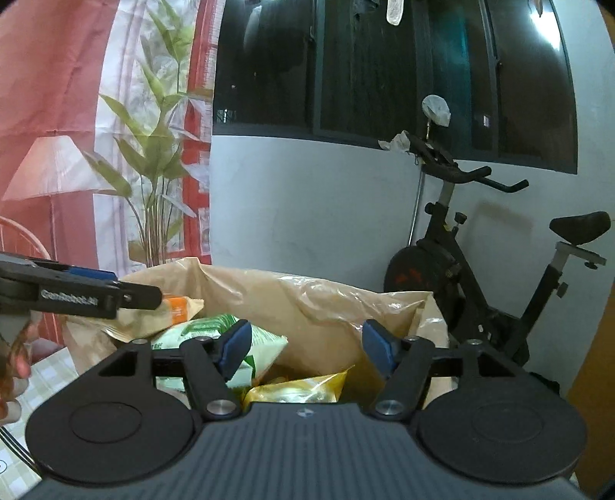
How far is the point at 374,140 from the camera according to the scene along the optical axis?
1.45 metres

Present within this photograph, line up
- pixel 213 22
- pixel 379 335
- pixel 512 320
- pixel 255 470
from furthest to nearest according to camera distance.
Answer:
pixel 512 320 > pixel 213 22 > pixel 379 335 > pixel 255 470

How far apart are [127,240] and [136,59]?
450 millimetres

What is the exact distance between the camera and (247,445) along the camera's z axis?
0.145 feet

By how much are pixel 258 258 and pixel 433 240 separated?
2.533 ft

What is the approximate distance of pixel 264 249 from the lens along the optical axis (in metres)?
1.24

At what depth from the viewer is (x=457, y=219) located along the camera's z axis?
103.9cm

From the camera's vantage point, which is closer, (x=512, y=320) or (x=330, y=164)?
(x=512, y=320)

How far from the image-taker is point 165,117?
615 mm

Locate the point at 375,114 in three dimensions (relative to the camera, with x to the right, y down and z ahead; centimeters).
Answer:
(39.9, -78.6, 145.9)

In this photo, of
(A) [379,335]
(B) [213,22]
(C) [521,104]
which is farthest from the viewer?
(C) [521,104]

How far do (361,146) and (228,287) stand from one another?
1270mm

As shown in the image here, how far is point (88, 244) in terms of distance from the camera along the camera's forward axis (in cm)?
49.5

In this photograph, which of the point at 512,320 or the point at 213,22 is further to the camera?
the point at 512,320

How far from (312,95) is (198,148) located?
2.659 feet

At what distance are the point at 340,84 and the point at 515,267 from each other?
4.157 feet

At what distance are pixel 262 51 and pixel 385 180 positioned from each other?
933mm

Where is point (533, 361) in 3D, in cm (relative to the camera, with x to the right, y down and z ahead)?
(102.5, 48.3, 91.7)

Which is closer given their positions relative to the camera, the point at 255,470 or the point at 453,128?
the point at 255,470

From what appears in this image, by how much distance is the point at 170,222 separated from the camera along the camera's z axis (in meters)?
0.70

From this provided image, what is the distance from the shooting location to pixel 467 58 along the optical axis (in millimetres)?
1243

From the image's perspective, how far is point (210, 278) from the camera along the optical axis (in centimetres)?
32.8

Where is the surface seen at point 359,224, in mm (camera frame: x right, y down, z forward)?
(268, -146, 1408)
